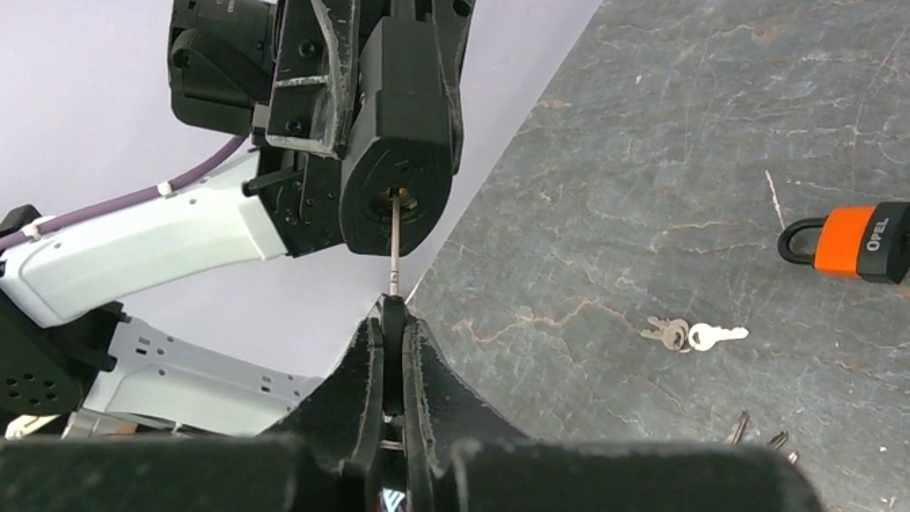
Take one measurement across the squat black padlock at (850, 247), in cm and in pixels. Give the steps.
True size: about 4.2 cm
Endpoints: (850, 207), (850, 275)
Apparent size = 275 - 207 = 68 px
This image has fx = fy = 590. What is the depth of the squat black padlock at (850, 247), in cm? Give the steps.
Distance from the camera = focal length * true size / apparent size = 590 * 4.2 / 68 = 36.4 cm
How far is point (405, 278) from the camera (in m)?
0.850
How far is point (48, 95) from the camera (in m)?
0.644
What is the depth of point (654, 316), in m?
0.461
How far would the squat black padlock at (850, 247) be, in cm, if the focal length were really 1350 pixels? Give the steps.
Distance from the camera = focal length * true size / apparent size = 1350 * 4.2 / 68 = 83.4 cm
